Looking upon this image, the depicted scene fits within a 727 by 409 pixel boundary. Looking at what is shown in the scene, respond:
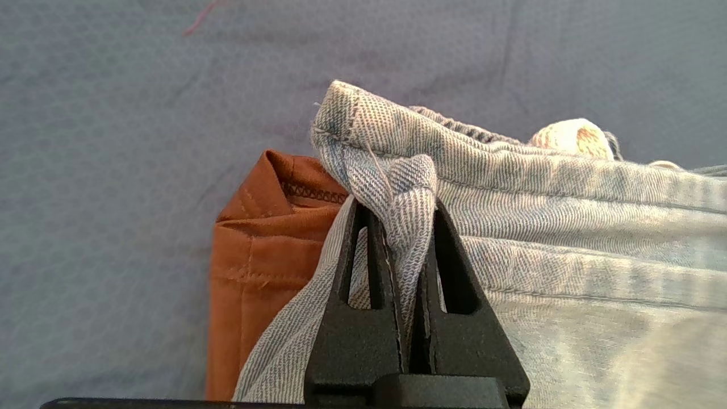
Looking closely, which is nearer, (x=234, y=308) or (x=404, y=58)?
(x=234, y=308)

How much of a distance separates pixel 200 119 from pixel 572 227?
0.189 m

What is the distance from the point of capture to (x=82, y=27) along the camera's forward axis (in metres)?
0.182

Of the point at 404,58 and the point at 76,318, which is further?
the point at 404,58

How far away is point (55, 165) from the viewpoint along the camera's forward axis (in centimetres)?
16.7

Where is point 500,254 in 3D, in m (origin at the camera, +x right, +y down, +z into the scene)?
(0.056, 0.017, 0.150)

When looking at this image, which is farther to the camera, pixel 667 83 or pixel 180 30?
pixel 667 83

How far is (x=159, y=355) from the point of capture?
0.161 meters

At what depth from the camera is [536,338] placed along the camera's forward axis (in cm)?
15.6

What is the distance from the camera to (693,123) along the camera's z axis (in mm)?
287

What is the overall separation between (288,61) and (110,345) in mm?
167

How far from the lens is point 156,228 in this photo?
172mm

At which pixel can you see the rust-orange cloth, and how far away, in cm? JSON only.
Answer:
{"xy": [256, 262], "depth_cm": 16.7}

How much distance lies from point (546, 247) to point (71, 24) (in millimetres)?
251

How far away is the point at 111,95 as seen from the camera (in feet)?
0.589

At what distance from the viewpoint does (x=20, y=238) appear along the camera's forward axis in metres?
0.158

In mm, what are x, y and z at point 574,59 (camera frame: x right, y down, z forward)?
(156, -113, 270)

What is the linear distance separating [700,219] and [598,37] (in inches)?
6.67
